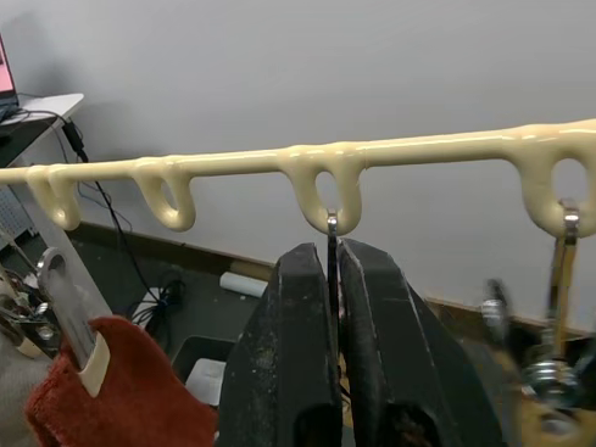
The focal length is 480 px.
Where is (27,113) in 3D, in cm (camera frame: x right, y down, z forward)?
(-56.5, -22.9, 97.0)

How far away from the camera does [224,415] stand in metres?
0.063

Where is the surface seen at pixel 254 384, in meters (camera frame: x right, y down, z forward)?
(-0.006, 0.021, 0.064)

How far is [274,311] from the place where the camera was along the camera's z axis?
0.074 metres

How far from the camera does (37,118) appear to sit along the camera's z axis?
94.5 centimetres

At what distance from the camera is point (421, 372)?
0.210 feet

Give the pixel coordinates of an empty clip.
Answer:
(562, 379)

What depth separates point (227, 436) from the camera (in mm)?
60

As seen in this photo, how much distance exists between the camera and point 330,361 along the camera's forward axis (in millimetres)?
65

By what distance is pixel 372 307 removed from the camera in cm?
7.4

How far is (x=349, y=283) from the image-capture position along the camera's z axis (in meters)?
0.087

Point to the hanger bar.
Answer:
(422, 154)
